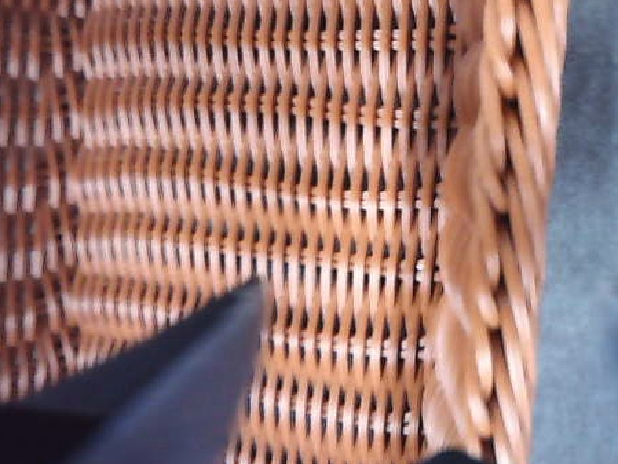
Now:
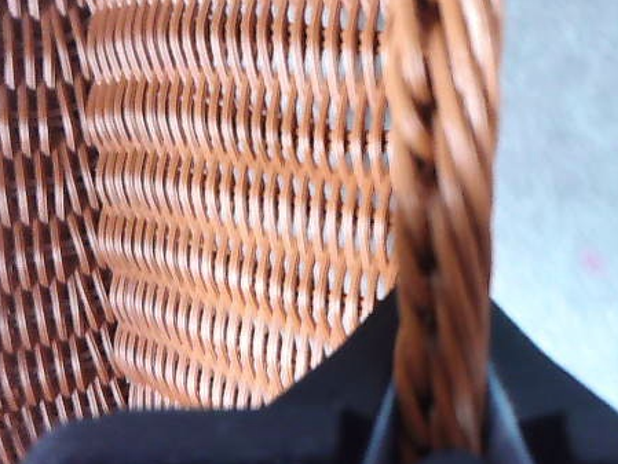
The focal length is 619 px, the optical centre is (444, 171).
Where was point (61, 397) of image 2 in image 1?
out of view
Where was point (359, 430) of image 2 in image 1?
on the gripper
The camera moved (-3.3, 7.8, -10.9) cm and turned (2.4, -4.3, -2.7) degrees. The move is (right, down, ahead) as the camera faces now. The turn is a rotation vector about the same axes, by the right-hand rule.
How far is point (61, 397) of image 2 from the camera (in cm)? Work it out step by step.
Same point in image 1: out of view, so can't triangulate
Depth by eye ≈ 24.0 cm
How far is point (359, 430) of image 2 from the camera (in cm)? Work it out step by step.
Same point in image 1: it moves with the camera, so can't triangulate
Depth by eye ≈ 6.4 cm
